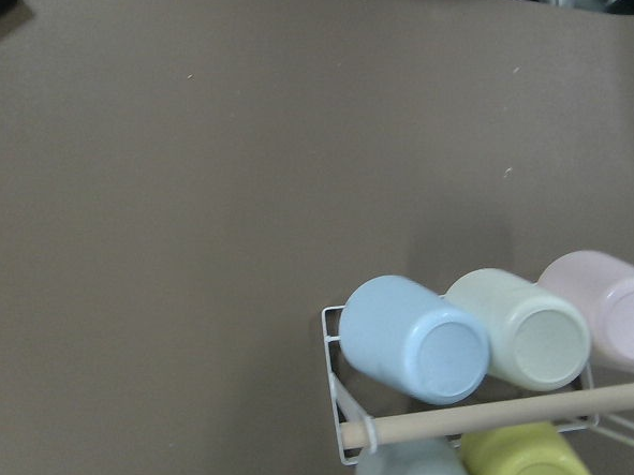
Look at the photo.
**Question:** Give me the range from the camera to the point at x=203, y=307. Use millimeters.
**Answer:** 422

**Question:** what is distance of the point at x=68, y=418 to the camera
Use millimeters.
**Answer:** 406

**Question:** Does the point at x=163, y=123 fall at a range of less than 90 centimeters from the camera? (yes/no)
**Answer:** yes

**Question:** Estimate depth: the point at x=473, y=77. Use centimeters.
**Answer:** 45.7

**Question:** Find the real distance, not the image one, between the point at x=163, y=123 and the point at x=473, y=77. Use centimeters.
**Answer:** 28.0

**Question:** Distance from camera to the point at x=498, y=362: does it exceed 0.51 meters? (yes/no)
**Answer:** no

